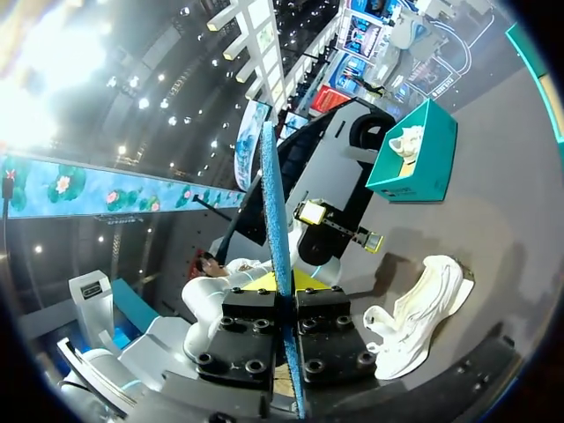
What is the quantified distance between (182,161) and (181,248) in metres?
3.363

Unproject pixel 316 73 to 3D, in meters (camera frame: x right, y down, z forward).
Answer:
(1.315, -5.552, 6.558)

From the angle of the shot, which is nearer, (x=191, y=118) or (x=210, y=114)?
(x=191, y=118)

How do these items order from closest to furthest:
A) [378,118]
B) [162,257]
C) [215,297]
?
[215,297]
[378,118]
[162,257]

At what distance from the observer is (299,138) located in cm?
275.9

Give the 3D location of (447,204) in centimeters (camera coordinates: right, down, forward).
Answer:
(44.2, 0.3, 37.1)

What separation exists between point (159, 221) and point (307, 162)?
585.3cm

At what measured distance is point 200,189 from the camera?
6.735 m

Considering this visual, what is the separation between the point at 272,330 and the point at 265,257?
110.37 inches

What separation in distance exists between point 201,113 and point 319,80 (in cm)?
493.7

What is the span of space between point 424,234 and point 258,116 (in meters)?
7.144

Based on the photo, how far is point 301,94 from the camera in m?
6.778

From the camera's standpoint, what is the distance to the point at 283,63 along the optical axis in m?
6.375

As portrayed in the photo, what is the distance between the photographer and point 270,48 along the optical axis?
5.455 meters

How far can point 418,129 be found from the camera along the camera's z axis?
509 millimetres

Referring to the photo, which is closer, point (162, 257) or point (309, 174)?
point (309, 174)

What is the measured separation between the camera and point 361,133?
2.607 m

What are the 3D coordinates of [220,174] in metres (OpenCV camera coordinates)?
(-2.655, -1.184, 7.234)

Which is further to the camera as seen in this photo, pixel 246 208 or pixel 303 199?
pixel 246 208

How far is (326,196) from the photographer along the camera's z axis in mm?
2675

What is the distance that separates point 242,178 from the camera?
273.56 inches

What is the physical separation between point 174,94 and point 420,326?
6.255 metres

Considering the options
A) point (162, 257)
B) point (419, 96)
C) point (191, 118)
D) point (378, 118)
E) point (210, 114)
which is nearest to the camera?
point (378, 118)
